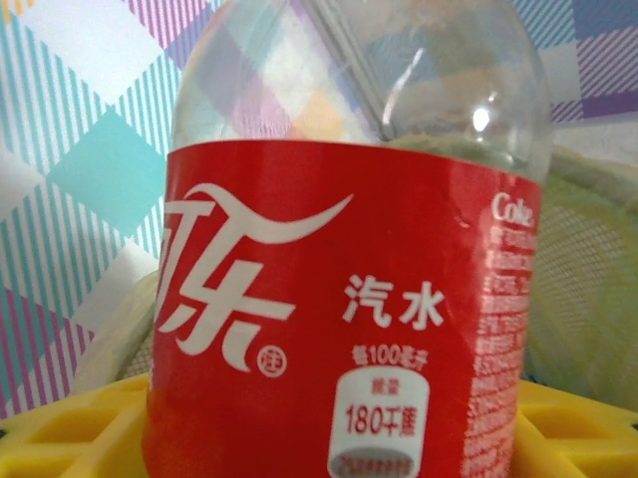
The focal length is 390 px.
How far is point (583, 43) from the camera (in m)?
0.481
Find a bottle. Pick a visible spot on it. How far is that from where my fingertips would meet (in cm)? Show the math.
Where the fingertips would meet: pixel (316, 388), depth ≈ 9.3 cm
Bottle: pixel (360, 156), depth ≈ 5.0 cm
Ahead = object depth - fingertip depth = 5.0 - 9.3 = -4.3 cm
Right of the fingertips ≈ 0.5 cm
Down from the fingertips ≈ -4.6 cm
Straight-line distance = √(ahead² + right² + down²) = √((-4.3)² + 0.5² + (-4.6)²) = 6.3 cm
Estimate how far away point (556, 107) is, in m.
0.560
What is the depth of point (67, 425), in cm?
7.0
